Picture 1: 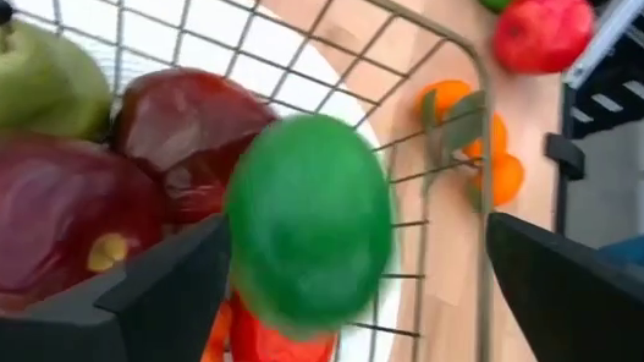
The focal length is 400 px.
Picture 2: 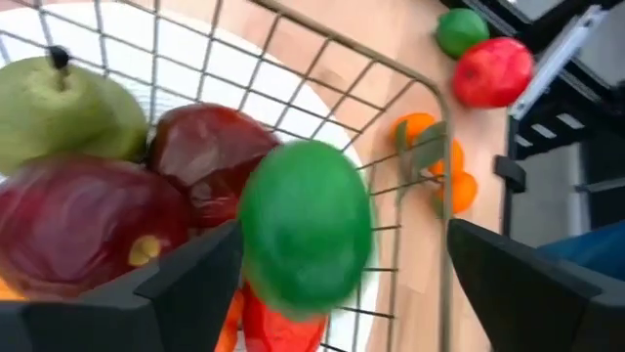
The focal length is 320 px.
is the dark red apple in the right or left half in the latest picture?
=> Left
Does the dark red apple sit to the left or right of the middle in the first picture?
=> Left
